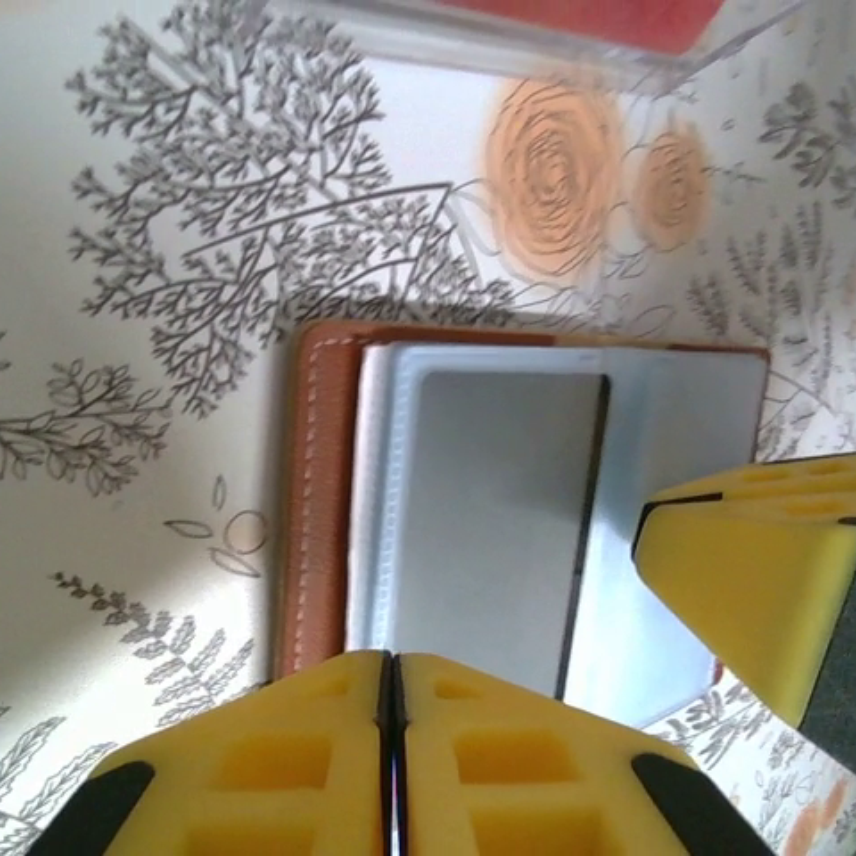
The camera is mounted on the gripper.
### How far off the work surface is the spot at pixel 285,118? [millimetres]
Approximately 0 millimeters

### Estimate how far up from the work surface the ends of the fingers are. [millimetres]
Approximately 29 millimeters

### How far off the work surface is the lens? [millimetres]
Approximately 94 millimeters

